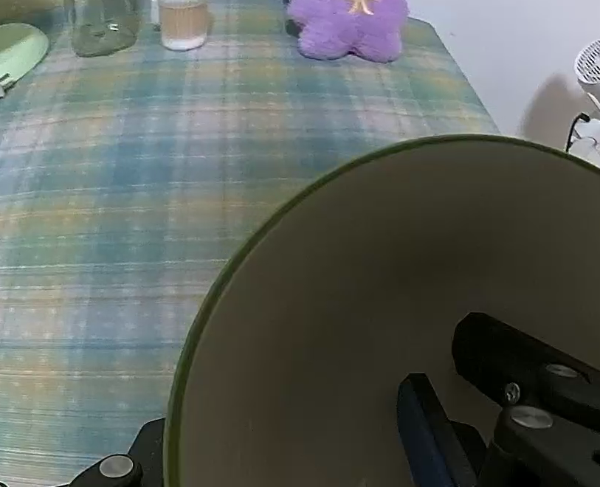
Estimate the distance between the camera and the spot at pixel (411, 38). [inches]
20.9 inches

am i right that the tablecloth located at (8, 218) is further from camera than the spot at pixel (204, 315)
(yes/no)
yes

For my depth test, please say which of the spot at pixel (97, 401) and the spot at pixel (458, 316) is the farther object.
the spot at pixel (97, 401)

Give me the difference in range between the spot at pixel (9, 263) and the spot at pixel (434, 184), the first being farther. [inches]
7.0 inches

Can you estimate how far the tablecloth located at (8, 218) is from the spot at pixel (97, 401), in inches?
6.7 inches

